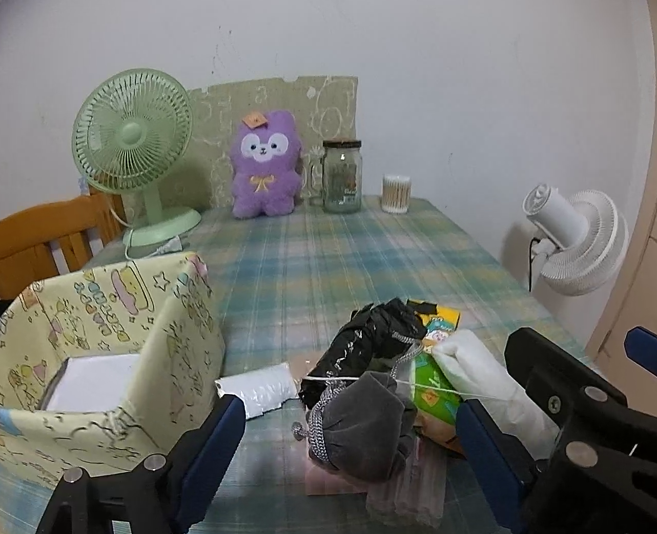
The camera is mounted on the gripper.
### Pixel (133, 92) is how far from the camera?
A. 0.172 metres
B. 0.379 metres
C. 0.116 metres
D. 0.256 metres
B

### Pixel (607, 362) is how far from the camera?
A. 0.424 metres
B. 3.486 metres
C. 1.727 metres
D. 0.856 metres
D

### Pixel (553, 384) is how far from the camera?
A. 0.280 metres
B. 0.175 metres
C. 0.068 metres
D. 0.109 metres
C

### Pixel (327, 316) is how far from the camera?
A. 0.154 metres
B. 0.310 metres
B

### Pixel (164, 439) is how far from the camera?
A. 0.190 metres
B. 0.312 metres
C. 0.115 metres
C

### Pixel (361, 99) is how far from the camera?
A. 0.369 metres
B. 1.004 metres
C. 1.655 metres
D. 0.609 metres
D

